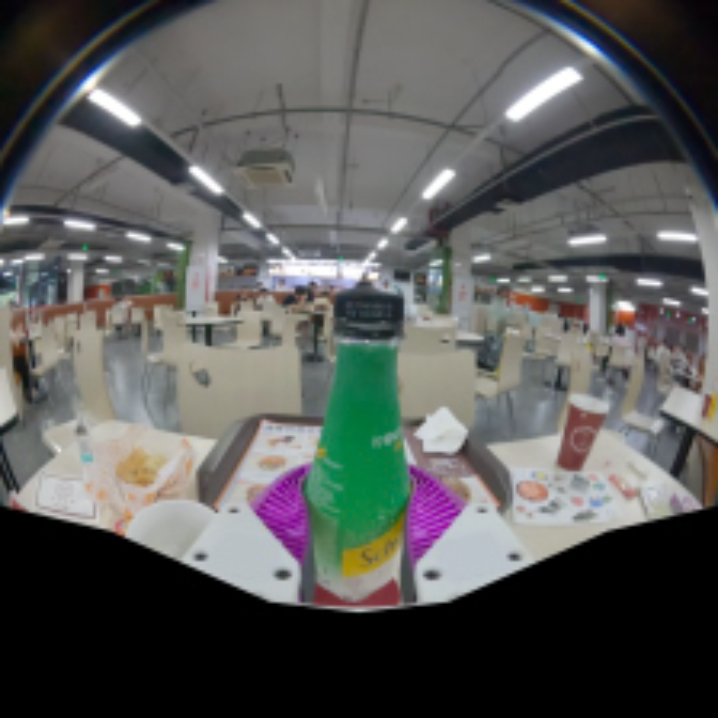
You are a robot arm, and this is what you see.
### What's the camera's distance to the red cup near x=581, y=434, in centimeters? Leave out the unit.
34.4

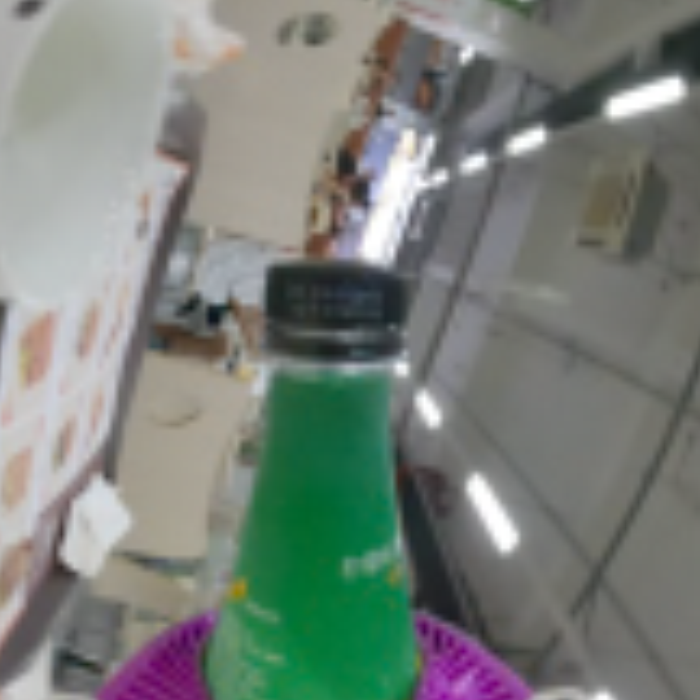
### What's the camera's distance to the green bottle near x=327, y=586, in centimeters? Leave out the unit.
8.8

